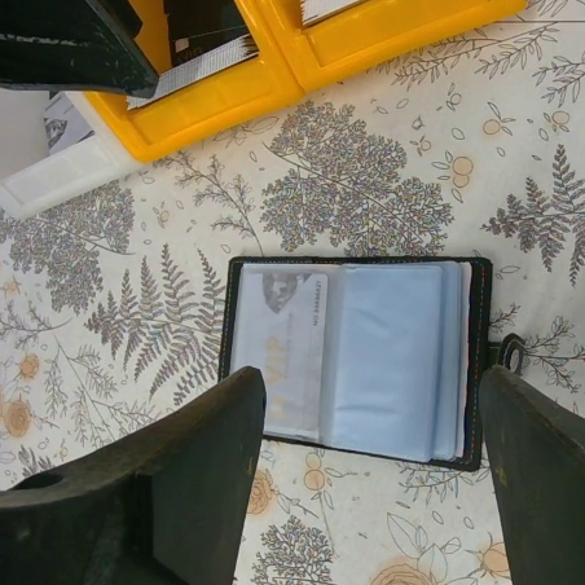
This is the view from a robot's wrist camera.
What's the distance from my viewpoint to the card holder at pixel column 359, row 439? I need it in inches. A rough figure will do. Leave out the unit.
11
What's the distance from my viewpoint to the yellow bin at pixel column 401, row 21? I need it in inches. A rough figure will do. Leave out the unit.
11
Camera view: the yellow bin at pixel column 401, row 21 left or right of the gripper?
right
